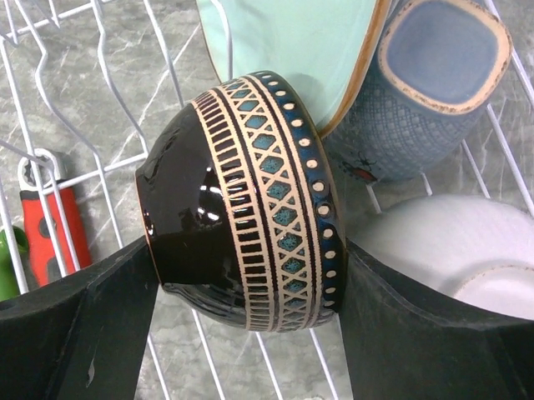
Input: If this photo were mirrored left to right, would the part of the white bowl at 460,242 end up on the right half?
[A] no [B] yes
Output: [A] no
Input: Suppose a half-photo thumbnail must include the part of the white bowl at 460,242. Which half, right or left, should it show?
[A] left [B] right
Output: [B] right
